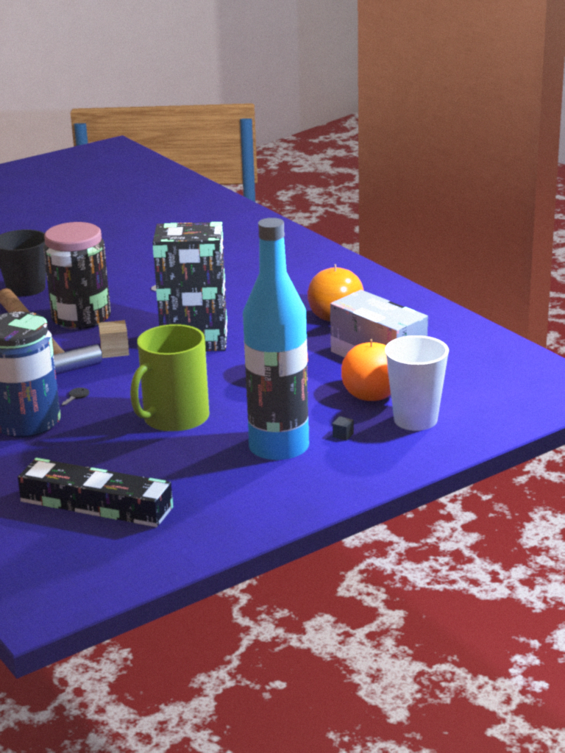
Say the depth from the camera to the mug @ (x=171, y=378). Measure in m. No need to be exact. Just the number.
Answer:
1.8
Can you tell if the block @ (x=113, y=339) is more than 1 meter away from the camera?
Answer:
Yes
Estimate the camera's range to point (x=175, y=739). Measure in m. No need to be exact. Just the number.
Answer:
2.6
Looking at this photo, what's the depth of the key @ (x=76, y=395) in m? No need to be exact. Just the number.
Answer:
1.9
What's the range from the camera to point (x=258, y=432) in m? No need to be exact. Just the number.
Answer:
1.8
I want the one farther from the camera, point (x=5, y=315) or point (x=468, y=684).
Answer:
point (x=468, y=684)
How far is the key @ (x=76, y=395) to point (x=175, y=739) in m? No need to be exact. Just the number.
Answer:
1.0
